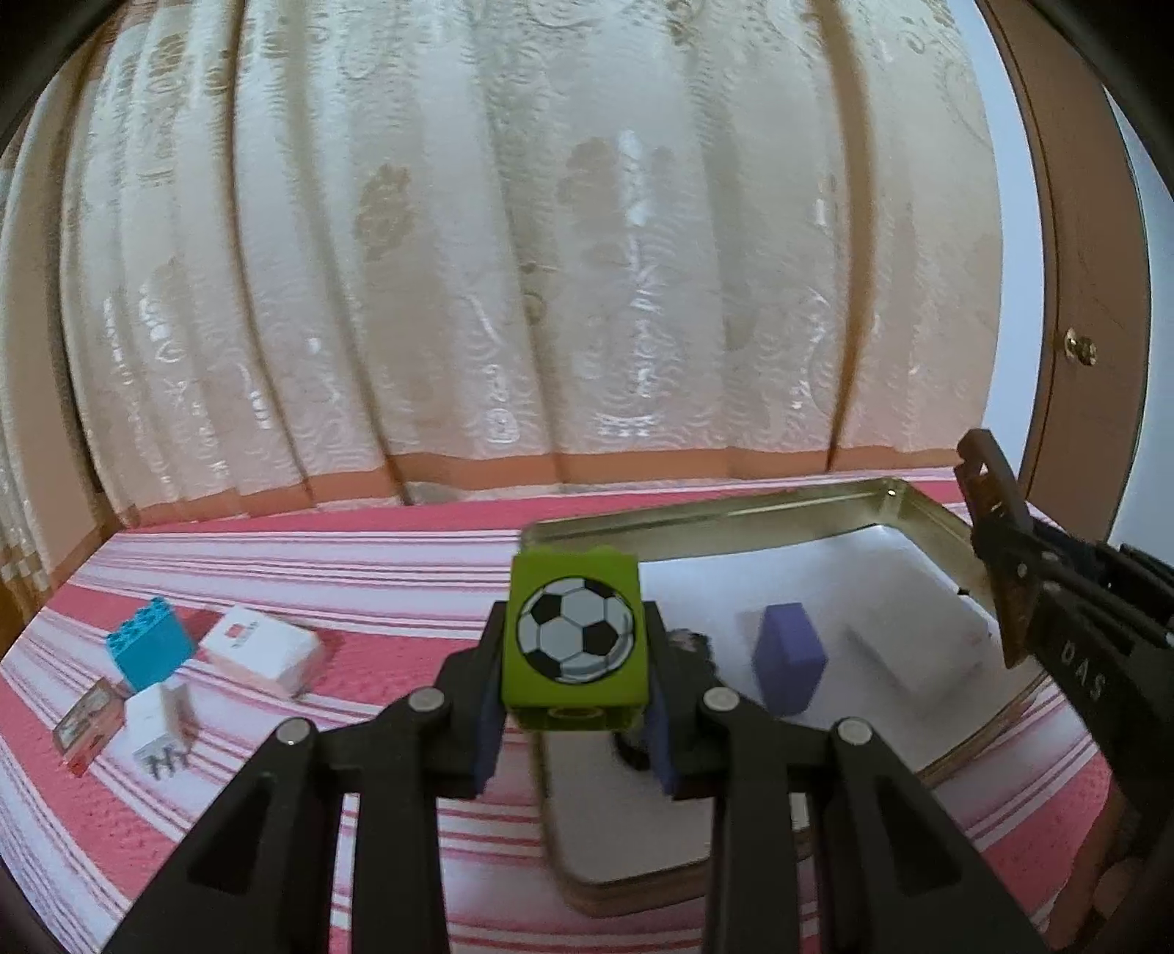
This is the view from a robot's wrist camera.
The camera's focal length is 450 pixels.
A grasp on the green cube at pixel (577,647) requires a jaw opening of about 3.1 centimeters.
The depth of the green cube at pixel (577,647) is 9.2 centimeters.
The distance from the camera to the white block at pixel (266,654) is 19.4 centimeters.
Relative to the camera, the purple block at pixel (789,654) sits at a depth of 16.4 centimeters.
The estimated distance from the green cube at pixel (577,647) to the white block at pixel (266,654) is 20.4 centimeters.
